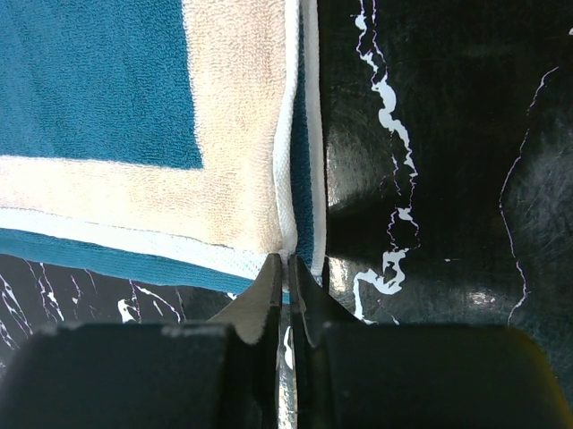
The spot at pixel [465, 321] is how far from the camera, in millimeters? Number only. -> 140
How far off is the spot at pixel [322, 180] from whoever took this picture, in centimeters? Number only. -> 14.3
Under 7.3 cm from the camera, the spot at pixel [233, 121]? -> No
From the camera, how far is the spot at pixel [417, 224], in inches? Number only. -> 5.3
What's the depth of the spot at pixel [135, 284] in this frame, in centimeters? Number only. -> 22.7
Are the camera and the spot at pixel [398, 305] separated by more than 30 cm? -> No
